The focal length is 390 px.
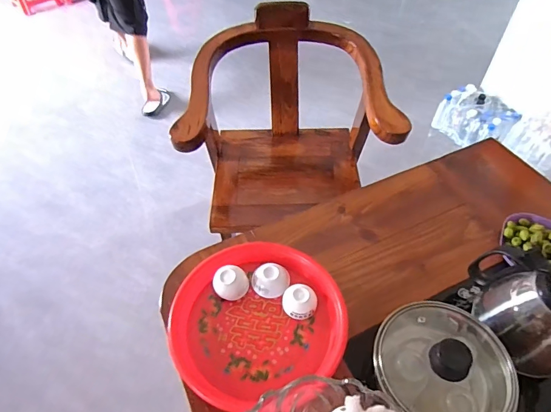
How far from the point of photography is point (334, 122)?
1905 millimetres

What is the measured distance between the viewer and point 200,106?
40.69 inches

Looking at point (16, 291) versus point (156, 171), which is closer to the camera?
point (16, 291)

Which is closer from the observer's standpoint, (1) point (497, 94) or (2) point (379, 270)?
(2) point (379, 270)

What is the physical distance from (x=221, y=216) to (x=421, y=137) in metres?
1.298

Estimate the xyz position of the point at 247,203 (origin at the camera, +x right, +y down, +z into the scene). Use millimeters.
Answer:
(-87, -7, 1191)

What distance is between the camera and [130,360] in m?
1.228

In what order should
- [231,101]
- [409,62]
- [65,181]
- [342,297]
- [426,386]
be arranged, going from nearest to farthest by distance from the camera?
[426,386], [342,297], [65,181], [231,101], [409,62]

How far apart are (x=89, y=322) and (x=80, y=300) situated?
112 millimetres

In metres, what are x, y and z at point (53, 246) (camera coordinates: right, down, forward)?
(-0.902, 0.166, 1.569)

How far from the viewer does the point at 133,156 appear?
1.967m

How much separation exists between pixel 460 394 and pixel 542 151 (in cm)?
127.3

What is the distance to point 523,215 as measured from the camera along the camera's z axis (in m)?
0.679

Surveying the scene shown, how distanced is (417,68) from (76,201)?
2093mm

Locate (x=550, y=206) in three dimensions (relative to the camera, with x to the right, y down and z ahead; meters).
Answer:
(0.504, 0.000, 0.708)

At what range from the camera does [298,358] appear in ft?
1.822

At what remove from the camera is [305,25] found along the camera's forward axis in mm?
1191

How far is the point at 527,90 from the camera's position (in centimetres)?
174.0

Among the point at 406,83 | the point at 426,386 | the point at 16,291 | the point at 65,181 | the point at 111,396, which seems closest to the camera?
the point at 426,386

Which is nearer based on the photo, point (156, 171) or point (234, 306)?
point (234, 306)

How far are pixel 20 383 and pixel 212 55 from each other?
1.167 metres

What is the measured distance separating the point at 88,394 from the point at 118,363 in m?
0.113

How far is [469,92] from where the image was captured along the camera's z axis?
180.0 centimetres
